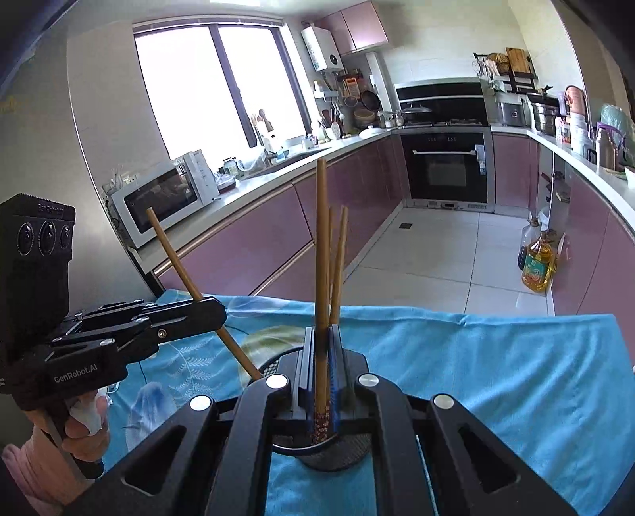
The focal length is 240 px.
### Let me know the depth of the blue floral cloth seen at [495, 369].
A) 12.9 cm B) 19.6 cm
B

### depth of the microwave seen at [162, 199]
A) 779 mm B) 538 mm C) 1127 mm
A

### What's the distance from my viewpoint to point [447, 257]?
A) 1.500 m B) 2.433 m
A

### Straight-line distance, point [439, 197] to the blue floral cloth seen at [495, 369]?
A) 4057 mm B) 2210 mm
B

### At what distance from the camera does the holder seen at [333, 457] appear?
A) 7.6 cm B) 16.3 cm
B

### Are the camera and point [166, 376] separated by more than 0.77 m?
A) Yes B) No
B

